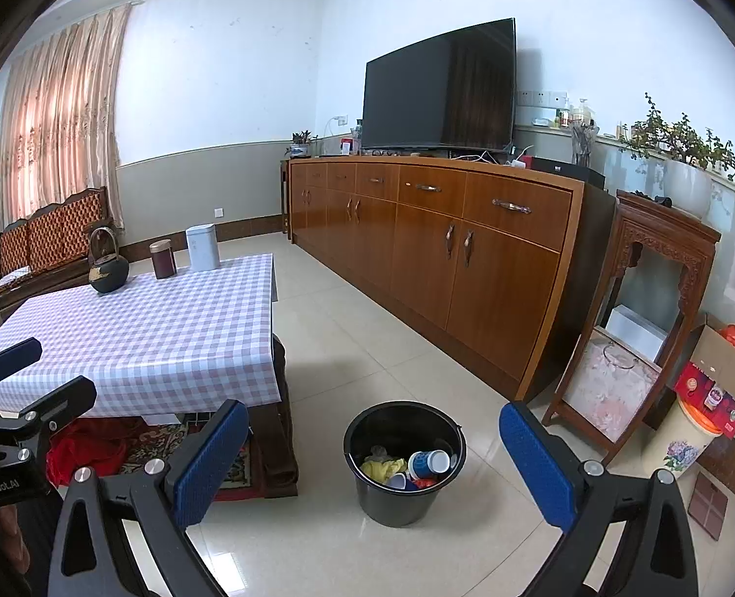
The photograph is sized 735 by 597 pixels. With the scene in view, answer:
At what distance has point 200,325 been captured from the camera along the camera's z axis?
502mm

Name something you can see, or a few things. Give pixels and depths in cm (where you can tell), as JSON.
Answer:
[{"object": "carved stand", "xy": [689, 257]}, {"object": "long wooden cabinet", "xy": [434, 252], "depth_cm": 113.3}, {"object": "black bin", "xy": [403, 467], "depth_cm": 60.2}, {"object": "TV", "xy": [441, 106], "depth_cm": 120.1}]

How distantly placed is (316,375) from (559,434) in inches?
35.06

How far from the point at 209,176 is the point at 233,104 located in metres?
0.752

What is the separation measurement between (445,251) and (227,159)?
242.4 cm

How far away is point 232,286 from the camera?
2.170 ft

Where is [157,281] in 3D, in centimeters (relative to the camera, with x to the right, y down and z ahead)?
(-59.6, -5.7, 70.1)

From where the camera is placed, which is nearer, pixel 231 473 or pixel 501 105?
pixel 231 473

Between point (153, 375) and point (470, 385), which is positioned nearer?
point (153, 375)

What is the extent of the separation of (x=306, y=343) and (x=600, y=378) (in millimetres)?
1110

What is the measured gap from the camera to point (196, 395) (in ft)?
1.369

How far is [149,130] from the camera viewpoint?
1.901 meters

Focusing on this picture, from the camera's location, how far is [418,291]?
126.7 centimetres

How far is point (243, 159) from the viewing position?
251.5 centimetres

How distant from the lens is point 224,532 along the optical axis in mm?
495

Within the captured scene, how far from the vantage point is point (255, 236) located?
2.900 m

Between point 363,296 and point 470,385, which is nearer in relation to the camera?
point 470,385

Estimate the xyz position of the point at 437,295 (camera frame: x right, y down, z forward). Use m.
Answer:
(0.276, -0.012, 1.170)
